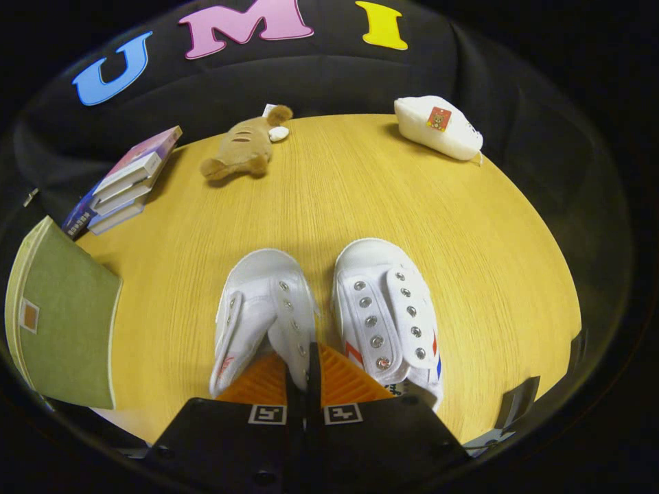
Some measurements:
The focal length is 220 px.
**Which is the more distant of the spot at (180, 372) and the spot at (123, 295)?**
spot at (123, 295)

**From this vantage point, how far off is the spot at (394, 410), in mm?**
61

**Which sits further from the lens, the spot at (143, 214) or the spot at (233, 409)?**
spot at (143, 214)

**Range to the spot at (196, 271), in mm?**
247

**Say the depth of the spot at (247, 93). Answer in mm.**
454

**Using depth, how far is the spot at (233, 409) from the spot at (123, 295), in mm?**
321

